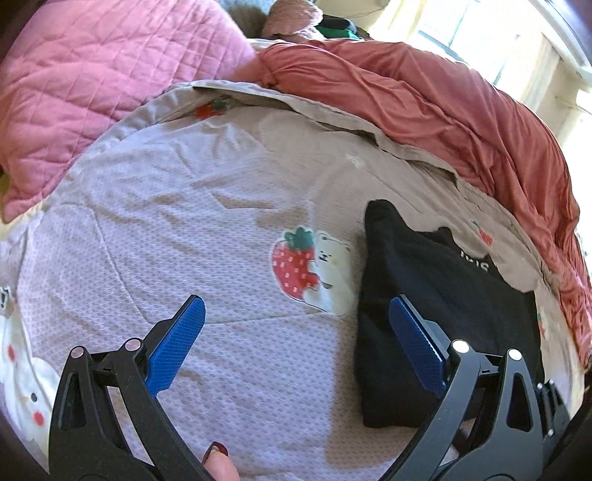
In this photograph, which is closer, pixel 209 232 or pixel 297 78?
pixel 209 232

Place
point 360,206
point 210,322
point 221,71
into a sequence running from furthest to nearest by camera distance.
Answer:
point 221,71
point 360,206
point 210,322

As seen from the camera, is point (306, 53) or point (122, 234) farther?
point (306, 53)

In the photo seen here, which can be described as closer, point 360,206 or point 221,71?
point 360,206

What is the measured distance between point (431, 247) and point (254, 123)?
0.986 feet

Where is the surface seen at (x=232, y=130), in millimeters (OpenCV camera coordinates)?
(-90, -151, 294)

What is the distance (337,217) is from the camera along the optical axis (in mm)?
254

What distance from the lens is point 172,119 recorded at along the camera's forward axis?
0.910ft

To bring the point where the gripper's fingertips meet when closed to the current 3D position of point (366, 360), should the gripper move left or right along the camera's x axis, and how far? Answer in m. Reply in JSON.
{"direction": "right", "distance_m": 0.050}

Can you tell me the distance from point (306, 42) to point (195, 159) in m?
0.63

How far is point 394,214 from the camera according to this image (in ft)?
0.72

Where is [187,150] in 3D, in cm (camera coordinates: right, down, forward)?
(-13.6, -10.9, 25.0)

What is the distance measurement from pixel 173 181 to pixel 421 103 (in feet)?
1.79

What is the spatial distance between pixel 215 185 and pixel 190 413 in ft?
0.69

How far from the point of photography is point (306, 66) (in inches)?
17.22

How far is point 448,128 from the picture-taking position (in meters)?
0.42

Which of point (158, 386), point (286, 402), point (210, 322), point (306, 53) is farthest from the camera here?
point (306, 53)

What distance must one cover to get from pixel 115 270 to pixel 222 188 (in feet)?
0.45

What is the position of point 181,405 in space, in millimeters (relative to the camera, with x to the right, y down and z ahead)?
(-70, 104, 98)

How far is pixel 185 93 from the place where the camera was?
26.9cm

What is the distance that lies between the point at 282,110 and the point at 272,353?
1.167ft

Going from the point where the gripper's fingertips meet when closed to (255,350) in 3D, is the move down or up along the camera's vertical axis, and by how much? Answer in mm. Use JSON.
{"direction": "down", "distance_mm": 43}

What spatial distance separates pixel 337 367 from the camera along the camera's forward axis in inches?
5.80

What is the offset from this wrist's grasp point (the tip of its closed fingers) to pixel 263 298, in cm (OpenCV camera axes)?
(-2.4, 1.4, 4.0)

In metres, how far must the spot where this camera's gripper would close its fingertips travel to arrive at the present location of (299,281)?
0.06

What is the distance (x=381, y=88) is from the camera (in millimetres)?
411

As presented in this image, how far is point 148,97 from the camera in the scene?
0.874 ft
